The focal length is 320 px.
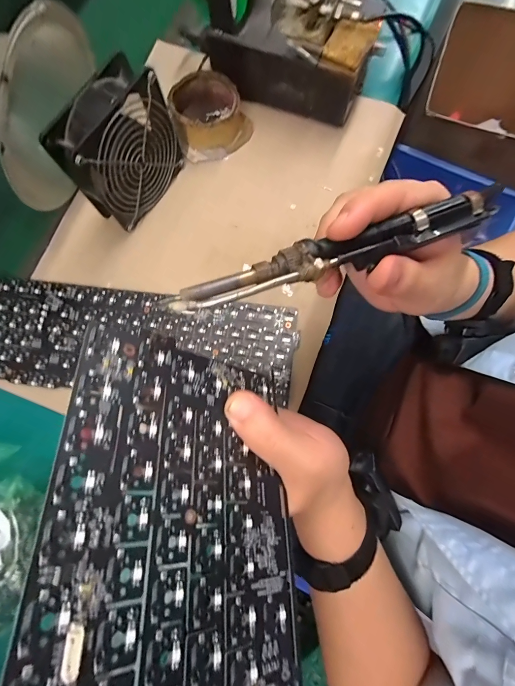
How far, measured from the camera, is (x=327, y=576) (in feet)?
0.775

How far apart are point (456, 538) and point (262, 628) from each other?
0.523 feet

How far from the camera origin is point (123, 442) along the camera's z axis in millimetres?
143

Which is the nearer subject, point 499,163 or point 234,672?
point 234,672

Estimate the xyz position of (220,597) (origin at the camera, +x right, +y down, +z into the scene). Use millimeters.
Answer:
(-17, 115, 143)

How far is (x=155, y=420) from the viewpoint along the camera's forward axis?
15.6 cm

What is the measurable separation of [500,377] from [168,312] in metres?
0.330

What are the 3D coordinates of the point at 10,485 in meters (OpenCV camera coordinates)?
(-0.220, 0.127, 0.283)

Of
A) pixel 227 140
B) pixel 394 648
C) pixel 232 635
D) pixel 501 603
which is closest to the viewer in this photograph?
pixel 232 635

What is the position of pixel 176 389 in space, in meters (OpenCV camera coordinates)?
(-0.044, 0.025, 0.171)

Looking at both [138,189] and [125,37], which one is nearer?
[138,189]

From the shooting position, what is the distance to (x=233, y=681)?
13.3 centimetres

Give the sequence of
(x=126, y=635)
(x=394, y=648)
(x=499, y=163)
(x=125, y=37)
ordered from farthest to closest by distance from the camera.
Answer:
(x=125, y=37), (x=499, y=163), (x=394, y=648), (x=126, y=635)

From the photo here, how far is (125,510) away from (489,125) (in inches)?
59.60

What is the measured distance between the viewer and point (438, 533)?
237 millimetres

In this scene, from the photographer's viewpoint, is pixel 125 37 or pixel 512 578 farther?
pixel 125 37

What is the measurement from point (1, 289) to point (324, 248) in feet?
1.277

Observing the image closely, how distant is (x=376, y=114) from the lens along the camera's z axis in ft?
1.342

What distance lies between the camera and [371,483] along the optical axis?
28.5cm

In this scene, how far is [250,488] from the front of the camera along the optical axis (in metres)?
0.176

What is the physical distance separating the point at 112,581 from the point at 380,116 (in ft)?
1.722

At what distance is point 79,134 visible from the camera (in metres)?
0.289

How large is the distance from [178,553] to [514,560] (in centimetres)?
20.2
